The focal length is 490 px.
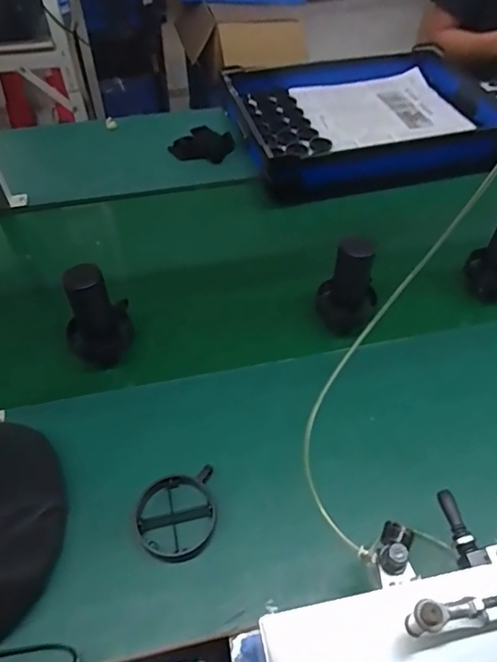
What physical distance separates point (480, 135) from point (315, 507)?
0.899m

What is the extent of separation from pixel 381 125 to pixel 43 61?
112.3 centimetres

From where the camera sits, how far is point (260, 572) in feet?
1.969

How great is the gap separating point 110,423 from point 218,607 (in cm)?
28.9

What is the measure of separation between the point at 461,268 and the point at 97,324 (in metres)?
0.665

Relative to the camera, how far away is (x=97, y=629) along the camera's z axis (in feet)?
1.812

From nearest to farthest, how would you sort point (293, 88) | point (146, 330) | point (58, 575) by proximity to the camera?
point (58, 575) < point (146, 330) < point (293, 88)

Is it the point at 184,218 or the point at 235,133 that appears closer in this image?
the point at 184,218

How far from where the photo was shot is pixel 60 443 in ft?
2.280

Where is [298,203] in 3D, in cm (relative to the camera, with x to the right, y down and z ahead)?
(10.9, -27.6, 107.3)

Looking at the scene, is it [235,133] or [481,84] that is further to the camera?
[481,84]

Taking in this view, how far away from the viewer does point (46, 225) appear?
107.6 centimetres

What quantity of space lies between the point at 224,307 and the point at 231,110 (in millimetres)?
668

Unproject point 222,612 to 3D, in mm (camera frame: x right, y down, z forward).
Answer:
(-29, 323, 568)

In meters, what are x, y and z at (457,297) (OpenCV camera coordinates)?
(0.391, -0.063, 0.926)

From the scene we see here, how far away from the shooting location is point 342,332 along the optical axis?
0.812 meters

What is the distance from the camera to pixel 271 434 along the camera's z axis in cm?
70.9

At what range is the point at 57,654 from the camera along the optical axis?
53.5 centimetres

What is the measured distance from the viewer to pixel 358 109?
1.283 meters

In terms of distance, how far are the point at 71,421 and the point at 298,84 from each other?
1.124m

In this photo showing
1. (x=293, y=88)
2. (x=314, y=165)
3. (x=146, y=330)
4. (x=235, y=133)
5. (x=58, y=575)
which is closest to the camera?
(x=58, y=575)

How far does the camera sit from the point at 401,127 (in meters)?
1.258

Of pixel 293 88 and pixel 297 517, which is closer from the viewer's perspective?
pixel 297 517
